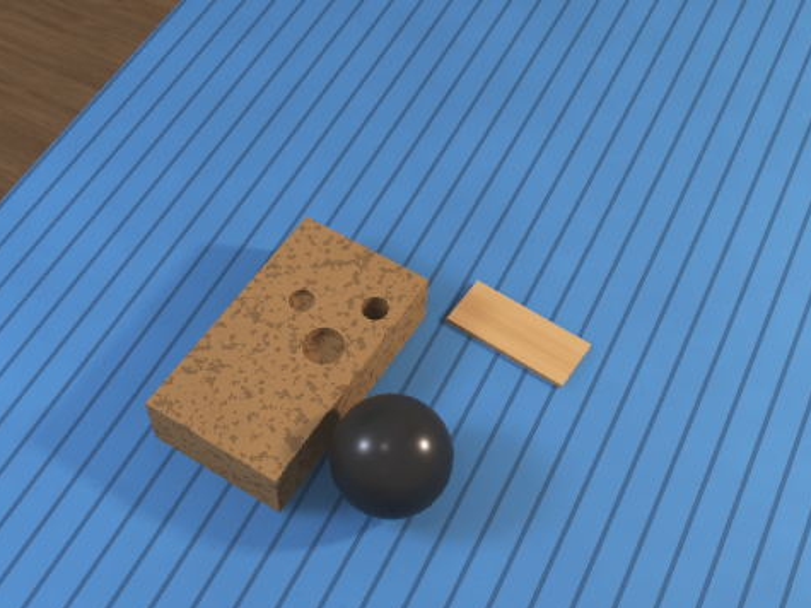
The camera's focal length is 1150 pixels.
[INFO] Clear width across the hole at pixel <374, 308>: 0.014 meters
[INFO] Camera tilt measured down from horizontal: 56°
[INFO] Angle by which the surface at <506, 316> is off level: 0°
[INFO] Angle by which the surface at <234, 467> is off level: 89°
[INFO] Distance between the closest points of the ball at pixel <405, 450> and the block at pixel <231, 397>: 0.007 meters
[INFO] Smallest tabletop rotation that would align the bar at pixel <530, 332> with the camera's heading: 58°
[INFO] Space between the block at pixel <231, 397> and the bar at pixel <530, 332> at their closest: 0.011 meters
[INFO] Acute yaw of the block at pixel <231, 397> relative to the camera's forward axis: 29°
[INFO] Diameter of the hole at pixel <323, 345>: 0.021 meters
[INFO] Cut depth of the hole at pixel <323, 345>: 0.007 meters
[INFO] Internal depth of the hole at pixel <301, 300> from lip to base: 0.005 meters
